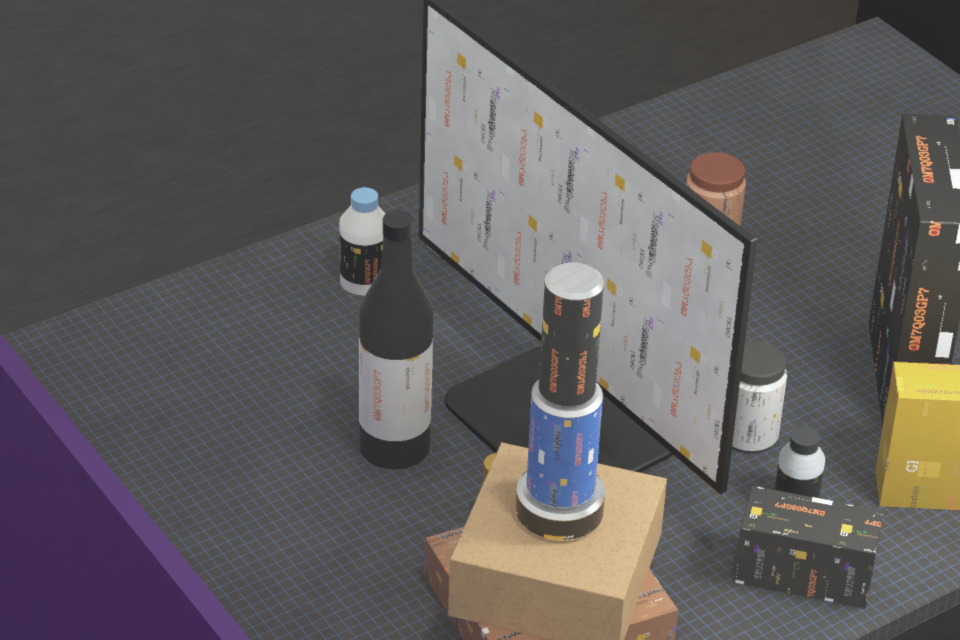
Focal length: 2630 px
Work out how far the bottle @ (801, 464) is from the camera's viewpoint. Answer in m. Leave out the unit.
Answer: 2.69
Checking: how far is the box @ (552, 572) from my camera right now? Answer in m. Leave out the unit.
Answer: 2.48
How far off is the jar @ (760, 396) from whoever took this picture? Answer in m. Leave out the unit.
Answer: 2.75
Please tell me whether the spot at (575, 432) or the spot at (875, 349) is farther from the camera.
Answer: spot at (875, 349)
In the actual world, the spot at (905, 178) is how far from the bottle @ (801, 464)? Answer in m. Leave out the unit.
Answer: 0.33
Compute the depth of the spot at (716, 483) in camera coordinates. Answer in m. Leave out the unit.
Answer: 2.62
